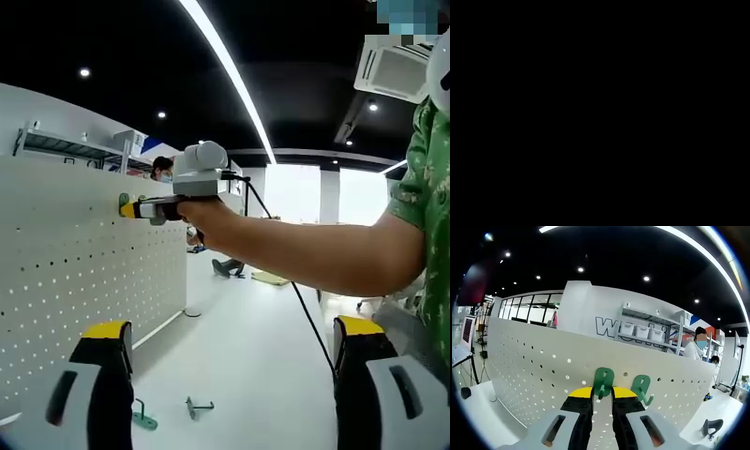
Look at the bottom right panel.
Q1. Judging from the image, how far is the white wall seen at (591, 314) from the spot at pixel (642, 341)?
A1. I'd say 1.52 m.

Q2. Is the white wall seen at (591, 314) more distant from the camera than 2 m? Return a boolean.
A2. True

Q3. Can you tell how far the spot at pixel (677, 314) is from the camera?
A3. 2.11 m from the camera.

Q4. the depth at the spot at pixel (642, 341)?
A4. Maybe 2.41 m.

